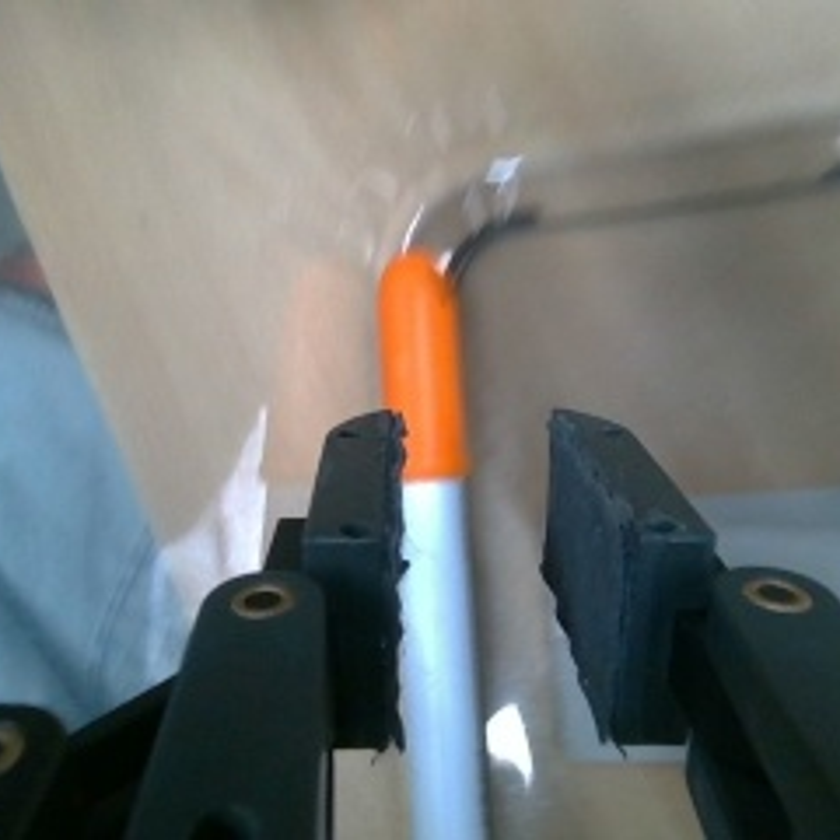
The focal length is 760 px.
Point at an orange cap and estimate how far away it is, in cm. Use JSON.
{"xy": [418, 306], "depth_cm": 15.2}
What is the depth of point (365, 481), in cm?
8.7
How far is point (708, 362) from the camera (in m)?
0.151
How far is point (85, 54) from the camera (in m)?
0.201
